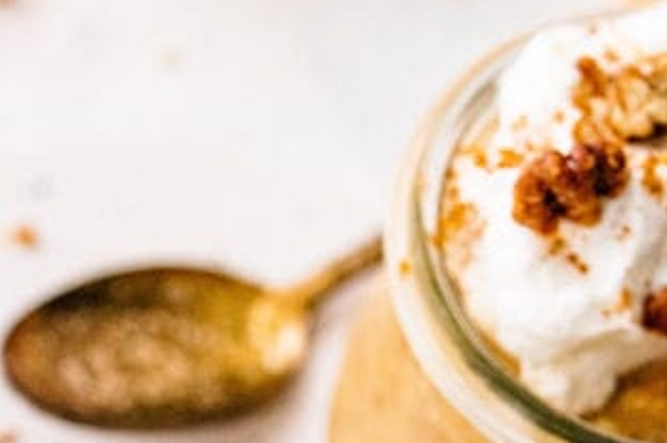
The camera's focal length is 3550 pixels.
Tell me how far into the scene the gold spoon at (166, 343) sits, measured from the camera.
0.527 m.

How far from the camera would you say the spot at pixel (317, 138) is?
0.555 m.

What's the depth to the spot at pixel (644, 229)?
0.439 m.

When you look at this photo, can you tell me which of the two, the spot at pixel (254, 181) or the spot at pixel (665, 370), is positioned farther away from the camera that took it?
The spot at pixel (254, 181).

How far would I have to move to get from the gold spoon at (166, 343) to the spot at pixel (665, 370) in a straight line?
0.098 m.

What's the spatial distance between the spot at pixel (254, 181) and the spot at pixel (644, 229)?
0.113 m.

